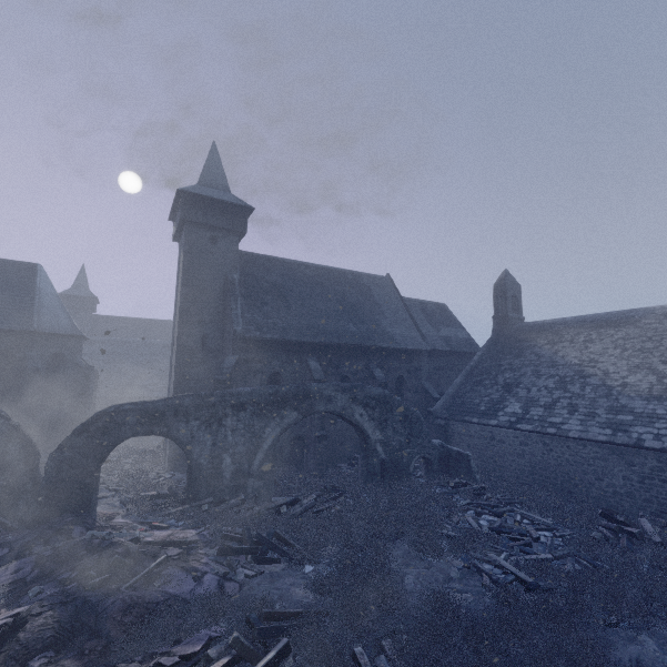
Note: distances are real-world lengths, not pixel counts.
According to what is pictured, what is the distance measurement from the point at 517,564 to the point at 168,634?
8.69 meters

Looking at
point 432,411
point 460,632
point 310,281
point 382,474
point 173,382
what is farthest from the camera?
point 310,281

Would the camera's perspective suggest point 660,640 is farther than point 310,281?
No

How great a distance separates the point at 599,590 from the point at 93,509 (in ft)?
49.0

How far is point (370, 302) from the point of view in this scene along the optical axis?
25.5m

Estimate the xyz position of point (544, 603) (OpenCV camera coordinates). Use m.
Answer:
(4.55, 5.81, 7.63)

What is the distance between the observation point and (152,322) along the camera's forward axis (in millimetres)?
53985

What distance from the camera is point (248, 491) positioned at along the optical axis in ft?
46.6

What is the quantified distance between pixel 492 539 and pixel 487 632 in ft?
14.0

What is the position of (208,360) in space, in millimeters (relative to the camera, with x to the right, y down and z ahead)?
(-7018, 1478, 20065)

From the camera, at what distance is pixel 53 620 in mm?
6583

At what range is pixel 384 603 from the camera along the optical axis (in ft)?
25.7

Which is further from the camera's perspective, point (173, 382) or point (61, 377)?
point (61, 377)

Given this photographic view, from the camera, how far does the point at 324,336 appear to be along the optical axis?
20.9 metres

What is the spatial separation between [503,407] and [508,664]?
14244 mm

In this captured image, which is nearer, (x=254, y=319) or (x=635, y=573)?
(x=635, y=573)

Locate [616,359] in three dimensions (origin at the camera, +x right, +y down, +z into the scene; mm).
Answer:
(13733, 1225, 16986)

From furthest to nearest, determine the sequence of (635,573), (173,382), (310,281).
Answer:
(310,281) > (173,382) > (635,573)

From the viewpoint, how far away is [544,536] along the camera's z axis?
11863mm

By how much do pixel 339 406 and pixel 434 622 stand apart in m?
9.49

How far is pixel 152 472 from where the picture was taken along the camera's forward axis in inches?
725

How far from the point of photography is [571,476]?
15293 mm

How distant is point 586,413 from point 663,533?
5.33 m
